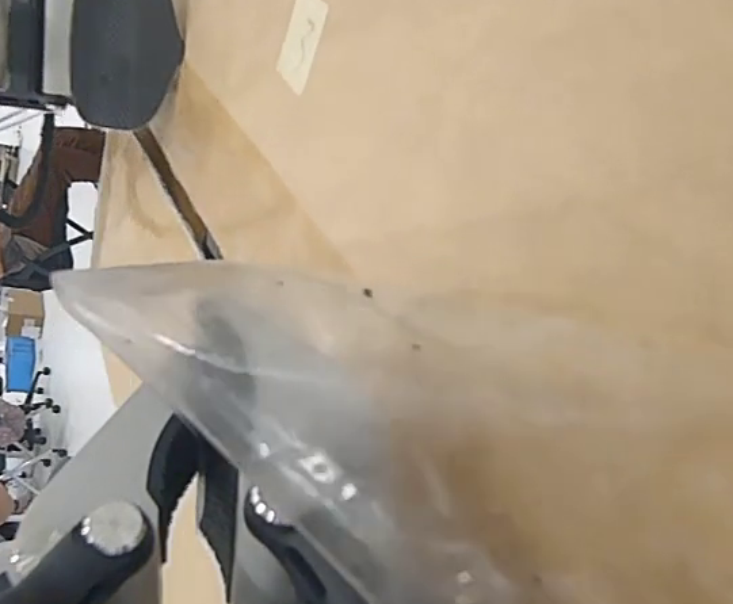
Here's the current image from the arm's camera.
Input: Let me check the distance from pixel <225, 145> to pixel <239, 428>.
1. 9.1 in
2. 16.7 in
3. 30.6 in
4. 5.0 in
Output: 4
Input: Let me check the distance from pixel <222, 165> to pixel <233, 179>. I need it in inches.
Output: 0.4 in
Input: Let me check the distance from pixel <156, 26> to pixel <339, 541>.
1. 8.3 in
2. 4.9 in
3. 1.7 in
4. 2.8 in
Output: 1
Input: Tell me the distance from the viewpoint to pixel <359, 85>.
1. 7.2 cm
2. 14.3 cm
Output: 2
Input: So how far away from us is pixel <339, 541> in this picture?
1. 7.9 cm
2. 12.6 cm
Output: 1
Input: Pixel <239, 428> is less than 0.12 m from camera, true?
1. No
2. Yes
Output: 2
